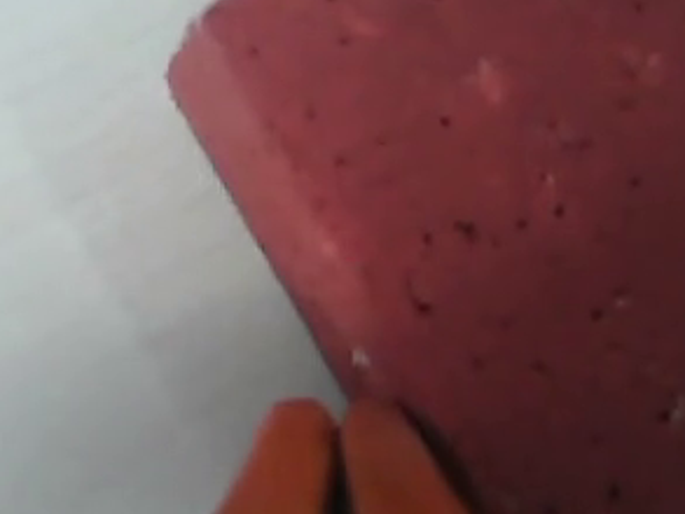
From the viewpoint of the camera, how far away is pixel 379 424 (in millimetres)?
109

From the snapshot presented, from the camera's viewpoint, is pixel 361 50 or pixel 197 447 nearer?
pixel 361 50

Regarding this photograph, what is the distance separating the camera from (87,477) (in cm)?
14.9

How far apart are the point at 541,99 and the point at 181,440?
0.220ft

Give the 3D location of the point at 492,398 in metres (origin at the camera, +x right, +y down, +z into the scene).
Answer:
(0.015, 0.014, 0.113)

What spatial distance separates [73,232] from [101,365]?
1.8 cm

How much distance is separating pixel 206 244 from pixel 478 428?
0.182 feet

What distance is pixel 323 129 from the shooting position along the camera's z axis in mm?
116

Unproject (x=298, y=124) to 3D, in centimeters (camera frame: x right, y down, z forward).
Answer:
(-0.4, -1.3, 11.6)

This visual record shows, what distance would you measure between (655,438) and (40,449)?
77mm

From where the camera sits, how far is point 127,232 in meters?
0.15

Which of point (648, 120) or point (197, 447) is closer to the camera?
point (648, 120)

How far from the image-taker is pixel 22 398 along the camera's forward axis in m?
0.15

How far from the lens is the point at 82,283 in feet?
0.49

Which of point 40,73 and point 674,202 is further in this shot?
point 40,73

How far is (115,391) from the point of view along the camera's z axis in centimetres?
15.1

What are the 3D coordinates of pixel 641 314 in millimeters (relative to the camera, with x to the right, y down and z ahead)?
(30, 6, 116)

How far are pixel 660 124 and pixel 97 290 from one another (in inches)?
2.93

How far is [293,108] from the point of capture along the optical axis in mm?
116

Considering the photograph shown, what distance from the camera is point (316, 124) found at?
0.12m

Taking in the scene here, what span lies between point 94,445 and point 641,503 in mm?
71
